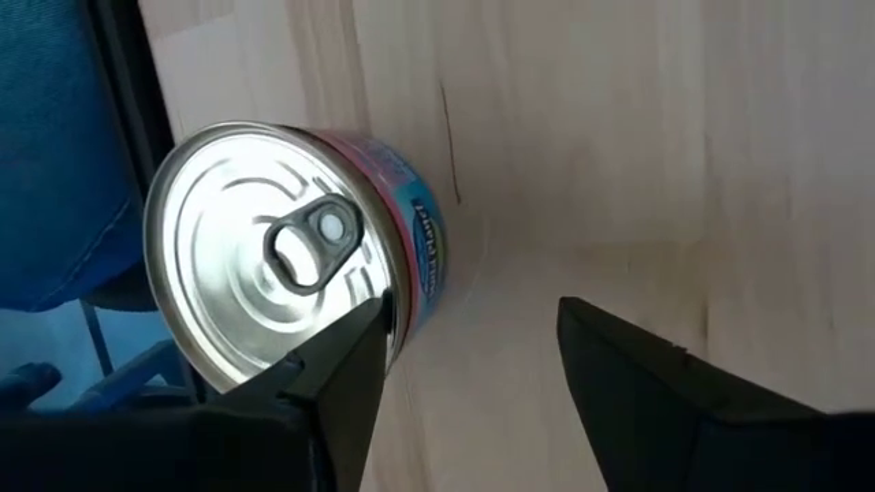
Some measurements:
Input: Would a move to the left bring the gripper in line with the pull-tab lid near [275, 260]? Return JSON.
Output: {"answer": true}
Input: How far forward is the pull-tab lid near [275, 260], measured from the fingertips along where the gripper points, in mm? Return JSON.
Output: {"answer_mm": 6}
